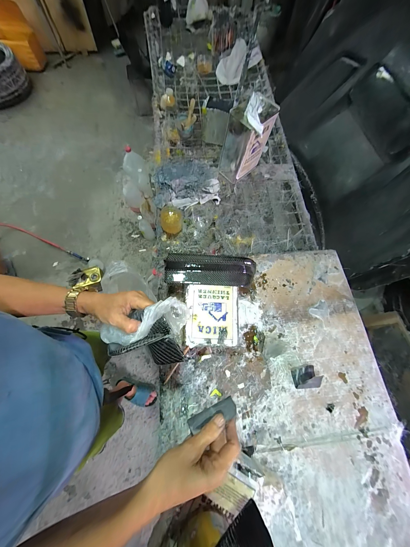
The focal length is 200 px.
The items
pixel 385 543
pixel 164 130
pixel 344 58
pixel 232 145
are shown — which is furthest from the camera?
pixel 344 58

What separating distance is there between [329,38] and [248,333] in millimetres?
1876

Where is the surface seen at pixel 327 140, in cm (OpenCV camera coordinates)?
(84.9, -91.6, 141.0)

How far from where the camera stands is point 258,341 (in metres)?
0.656

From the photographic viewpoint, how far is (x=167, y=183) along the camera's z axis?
0.806 metres

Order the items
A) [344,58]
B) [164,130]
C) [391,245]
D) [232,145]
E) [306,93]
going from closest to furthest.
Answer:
1. [232,145]
2. [164,130]
3. [391,245]
4. [344,58]
5. [306,93]

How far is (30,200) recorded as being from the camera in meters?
1.561

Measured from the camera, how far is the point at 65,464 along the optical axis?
303mm

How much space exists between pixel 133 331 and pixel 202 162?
795mm

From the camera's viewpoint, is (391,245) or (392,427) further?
(391,245)

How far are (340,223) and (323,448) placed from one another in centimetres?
122.6

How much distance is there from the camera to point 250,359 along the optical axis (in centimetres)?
63.8

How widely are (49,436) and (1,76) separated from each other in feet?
9.208

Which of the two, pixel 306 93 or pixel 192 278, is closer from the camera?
pixel 192 278

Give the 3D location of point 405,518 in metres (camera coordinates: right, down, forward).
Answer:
(0.496, 0.606, 0.505)

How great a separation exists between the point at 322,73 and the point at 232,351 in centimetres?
185.5

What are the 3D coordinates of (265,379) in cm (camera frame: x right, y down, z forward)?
(18.4, 32.2, 61.8)

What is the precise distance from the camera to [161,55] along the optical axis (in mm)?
1117

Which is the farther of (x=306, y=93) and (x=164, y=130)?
(x=306, y=93)

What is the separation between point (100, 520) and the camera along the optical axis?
9.72 inches

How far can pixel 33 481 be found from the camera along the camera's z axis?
0.249 metres

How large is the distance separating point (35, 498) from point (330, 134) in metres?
1.988

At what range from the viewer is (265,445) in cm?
55.3
